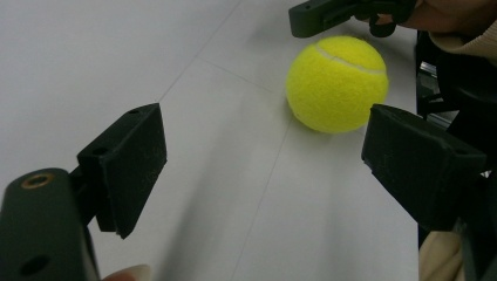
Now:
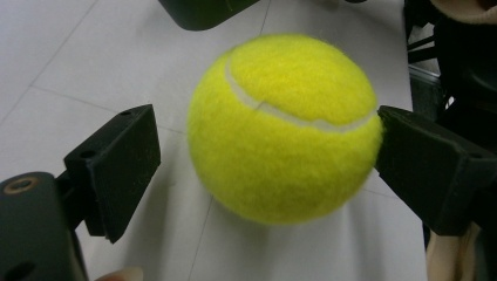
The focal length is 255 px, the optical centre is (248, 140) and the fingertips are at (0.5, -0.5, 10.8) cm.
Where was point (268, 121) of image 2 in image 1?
[337, 64]
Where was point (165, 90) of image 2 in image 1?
[263, 70]
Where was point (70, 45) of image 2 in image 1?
[214, 39]
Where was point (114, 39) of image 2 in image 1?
[236, 40]
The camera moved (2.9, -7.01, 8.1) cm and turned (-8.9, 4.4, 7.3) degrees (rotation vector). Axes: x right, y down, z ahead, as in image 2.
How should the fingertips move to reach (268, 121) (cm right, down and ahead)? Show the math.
In image 1: (337, 64)
Lens distortion: small
With the camera's turn undone = (337, 64) rotated by (8.9, -4.4, -7.3) degrees = (307, 11)
Parallax in y = 11 - 121 = -110 px
Pixels from centre = 11 - 140 = -129 px
Depth = (focal length * move down - pixels from centre * move ahead) / parallax = (255 * (-7.01) - (-129) * 8.1) / (-110) = (-1787.55 - (-1044.9)) / (-110) = -742.65 / (-110) = 6.8 cm
Right of the camera = (x - centre x) * depth / focal length = (268 - 248) * 6.8 / 255 = 0.5 cm
Down from the camera = (y - centre y) * depth / focal length = (121 - 140) * 6.8 / 255 = -0.5 cm
Offset = (right, down, depth) - fingertips = (0.5, -0.5, 6.8) - (0.5, -0.5, 10.8) = (0.0, 0.0, -4.0) cm
If I closed now, would that point be between the fingertips? maybe
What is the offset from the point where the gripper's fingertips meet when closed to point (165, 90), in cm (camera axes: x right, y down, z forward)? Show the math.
In image 1: (263, 70)
Lens distortion: small
With the camera's turn undone = (263, 70) rotated by (8.9, -4.4, -7.3) degrees = (232, 25)
Parallax in x = 232 - 165 = 67 px
Pixels from centre = 232 - 248 = -16 px
Depth = (focal length * move right - pixels from centre * move ahead) / parallax = (255 * 2.9 - (-16) * 8.1) / 67 = (739.5 - (-129.6)) / 67 = 869.1 / 67 = 13.0 cm
Right of the camera = (x - centre x) * depth / focal length = (165 - 248) * 13.0 / 255 = -4.2 cm
Down from the camera = (y - centre y) * depth / focal length = (90 - 140) * 13.0 / 255 = -2.5 cm
Offset = (right, down, depth) - fingertips = (-4.2, -2.5, 13.0) - (0.5, -0.5, 10.8) = (-4.7, -2.0, 2.2) cm
If I closed now, would that point be between the fingertips? no
